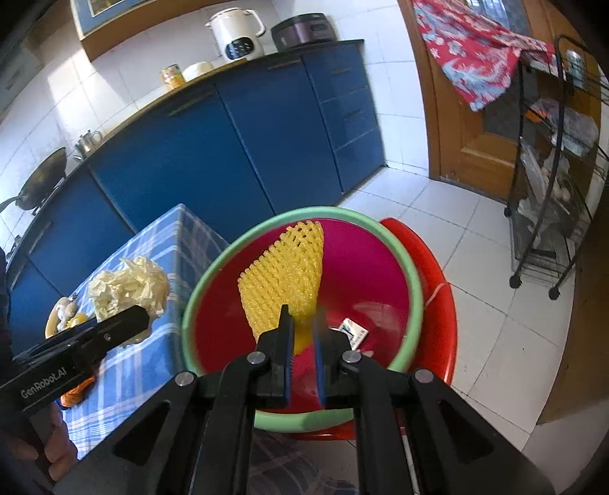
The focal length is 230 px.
(1) depth from camera for the basin at (414, 282)
A rough figure will do.
Solution: 0.19 metres
(2) So how far away from us is the red plastic stool at (437, 289) in this picture? A rough figure will do.
Solution: 0.21 metres
(3) please estimate depth for the spot at (443, 96)
A rough figure will do.
Solution: 0.71 metres
(4) distance camera the spot at (329, 388)
A rough figure will do.
Solution: 0.07 metres
(5) I'm checking: the spot at (383, 172) further than 2 metres from the camera?
Solution: No
